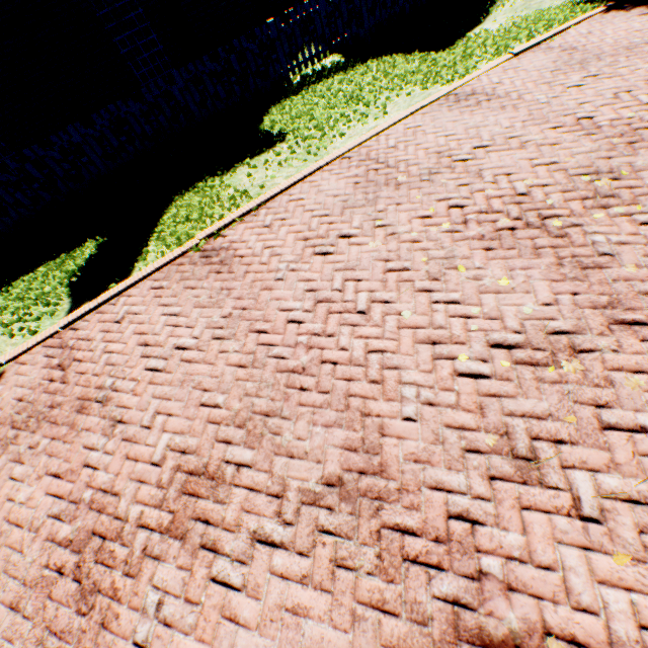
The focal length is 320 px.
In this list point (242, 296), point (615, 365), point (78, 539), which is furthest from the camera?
point (242, 296)

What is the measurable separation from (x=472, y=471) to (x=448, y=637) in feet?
3.35

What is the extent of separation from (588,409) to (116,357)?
5.18 metres

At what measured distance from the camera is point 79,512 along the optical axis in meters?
3.17

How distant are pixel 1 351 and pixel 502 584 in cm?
697

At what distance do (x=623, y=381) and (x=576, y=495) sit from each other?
40.7 inches

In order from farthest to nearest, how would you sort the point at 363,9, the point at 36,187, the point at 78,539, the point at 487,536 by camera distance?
the point at 363,9 > the point at 36,187 > the point at 78,539 > the point at 487,536

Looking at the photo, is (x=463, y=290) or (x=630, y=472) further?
(x=463, y=290)

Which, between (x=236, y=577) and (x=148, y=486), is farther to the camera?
(x=148, y=486)

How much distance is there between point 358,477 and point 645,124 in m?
5.98

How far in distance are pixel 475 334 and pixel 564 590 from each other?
194 cm

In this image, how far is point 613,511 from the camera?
2.16m

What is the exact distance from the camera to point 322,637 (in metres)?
2.18

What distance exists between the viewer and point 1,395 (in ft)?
14.8

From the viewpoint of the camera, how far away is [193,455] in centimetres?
321

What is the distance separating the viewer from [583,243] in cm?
347

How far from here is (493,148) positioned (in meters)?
4.94

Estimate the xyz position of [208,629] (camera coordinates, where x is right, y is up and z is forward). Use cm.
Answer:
(-85, -223, 236)

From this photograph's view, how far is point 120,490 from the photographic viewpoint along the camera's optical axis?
126 inches

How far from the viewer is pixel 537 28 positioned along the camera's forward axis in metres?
7.61

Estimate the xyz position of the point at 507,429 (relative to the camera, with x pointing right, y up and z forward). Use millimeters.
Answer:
(1482, -853, 2613)

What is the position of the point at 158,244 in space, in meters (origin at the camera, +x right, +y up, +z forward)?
(-2.91, 1.40, 5.70)

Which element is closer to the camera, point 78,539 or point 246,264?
point 78,539
